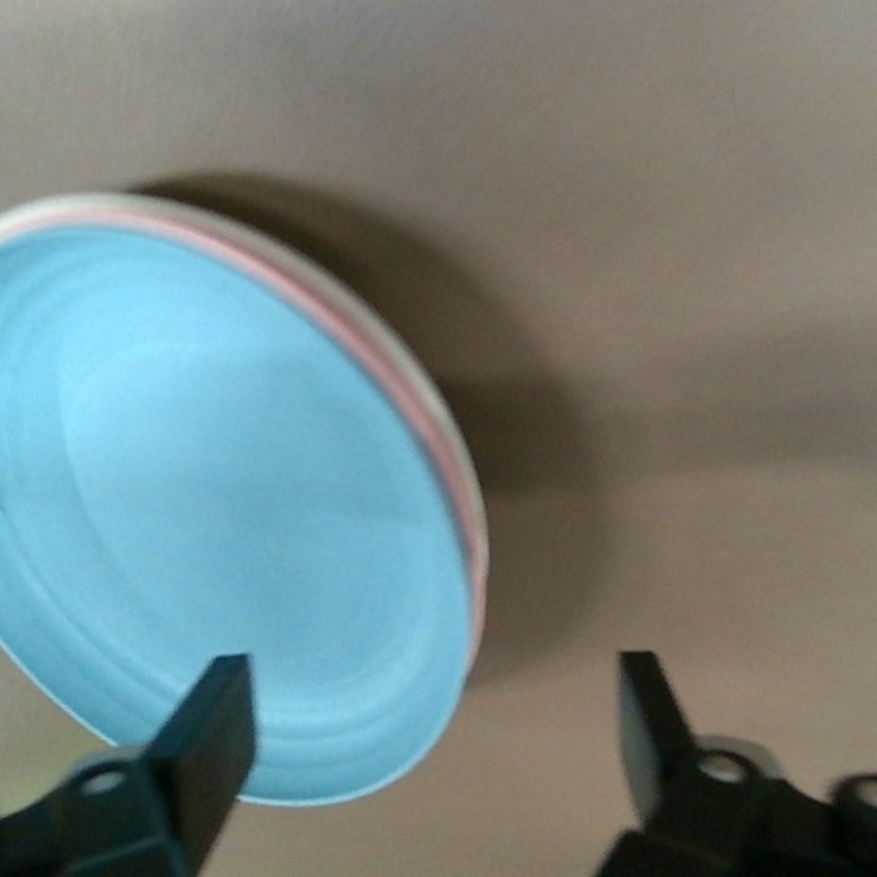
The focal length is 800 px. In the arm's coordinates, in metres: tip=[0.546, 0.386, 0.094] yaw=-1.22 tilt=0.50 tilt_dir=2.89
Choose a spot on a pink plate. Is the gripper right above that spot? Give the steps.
Pink plate: at (449, 457)
Where the gripper would land: (540, 439)
Offset right in the image ≈ -0.016 m
Offset up in the image ≈ 0.015 m (as if seen from straight overhead; perspective puts the point's pixel below the landing spot)
Image right, in the arm's axes = (cos(yaw), sin(yaw)) = (cos(-1.22), sin(-1.22)) = (0.344, -0.939)
Image up, in the arm's axes = (-sin(yaw), cos(yaw)) = (0.939, 0.344)
Move = offset right × image right + offset up × image up = -0.016 × (0.344, -0.939) + 0.015 × (0.939, 0.344) = (0.009, 0.020) m
Goal = tip + move = (0.546, 0.386) + (0.009, 0.020) = (0.555, 0.406) m
Length of the move = √(0.009² + 0.020²) = 0.022 m
Lined up (within 0.02 m)? 0.022 ≥ 0.02, so no
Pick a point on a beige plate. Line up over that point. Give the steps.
Beige plate: at (25, 224)
Where the gripper would land: (540, 439)
Offset right in the image ≈ -0.128 m
Offset up in the image ≈ 0.070 m
Image right, in the arm's axes = (cos(yaw), sin(yaw)) = (cos(-1.22), sin(-1.22)) = (0.344, -0.939)
Image up, in the arm's axes = (-sin(yaw), cos(yaw)) = (0.939, 0.344)
Move = offset right × image right + offset up × image up = -0.128 × (0.344, -0.939) + 0.070 × (0.939, 0.344) = (0.022, 0.144) m
Goal = tip + move = (0.546, 0.386) + (0.022, 0.144) = (0.568, 0.530) m
Length of the move = √(0.022² + 0.144²) = 0.146 m
Lined up to begin with (within 0.02 m)? 0.146 ≥ 0.02, so no
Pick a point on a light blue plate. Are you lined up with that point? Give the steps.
Light blue plate: at (181, 529)
Where the gripper would land: (540, 439)
Offset right in the image ≈ -0.116 m
Offset up in the image ≈ -0.038 m
Image right, in the arm's axes = (cos(yaw), sin(yaw)) = (cos(-1.22), sin(-1.22)) = (0.344, -0.939)
Image up, in the arm's axes = (-sin(yaw), cos(yaw)) = (0.939, 0.344)
Move = offset right × image right + offset up × image up = -0.116 × (0.344, -0.939) + (-0.038) × (0.939, 0.344) = (-0.076, 0.096) m
Goal = tip + move = (0.546, 0.386) + (-0.076, 0.096) = (0.470, 0.482) m
Length of the move = √((-0.076)² + 0.096²) = 0.122 m
Lined up (within 0.02 m)? 0.122 ≥ 0.02, so no
